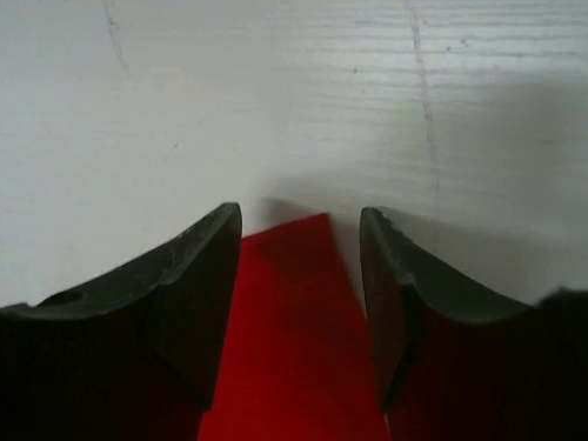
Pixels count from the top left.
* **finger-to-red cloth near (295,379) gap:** 6.4cm.
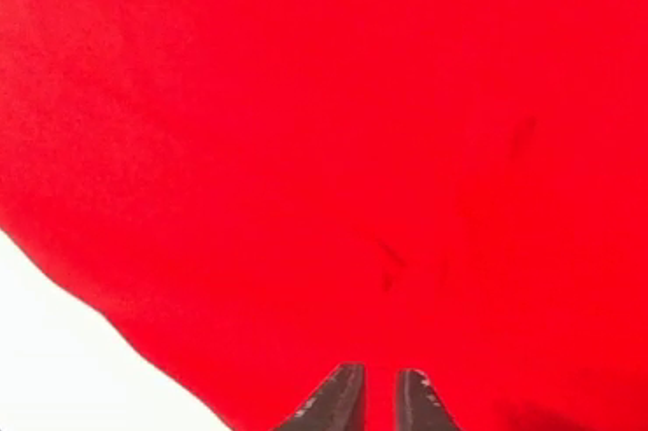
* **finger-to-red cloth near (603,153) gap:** 9.5cm.
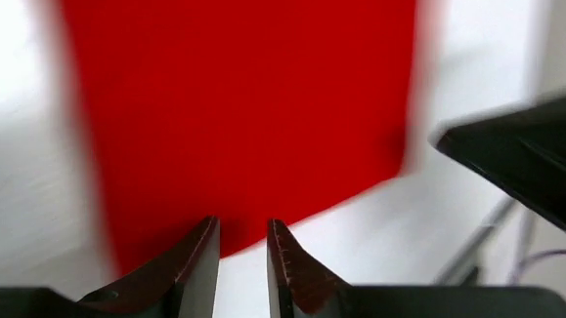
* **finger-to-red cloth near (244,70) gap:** 6.7cm.
